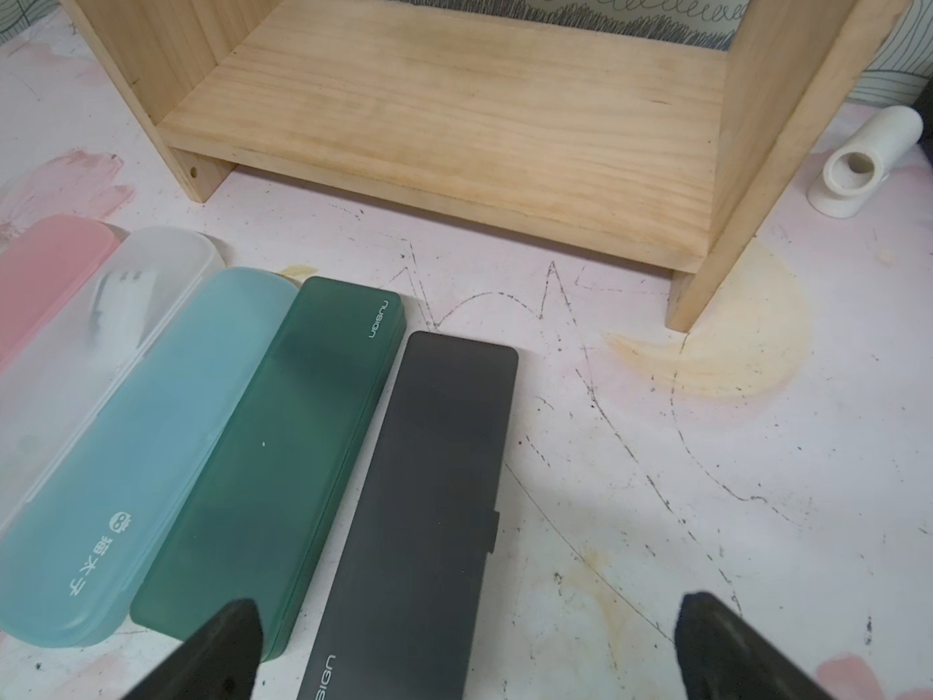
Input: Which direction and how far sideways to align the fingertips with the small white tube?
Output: 27.0 centimeters right.
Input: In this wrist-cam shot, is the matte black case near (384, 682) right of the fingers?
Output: Nope.
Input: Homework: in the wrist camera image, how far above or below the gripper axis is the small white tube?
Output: 6.7 centimeters up.
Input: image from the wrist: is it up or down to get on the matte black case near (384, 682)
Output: Down.
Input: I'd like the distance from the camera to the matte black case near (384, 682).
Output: 19.3 centimeters.
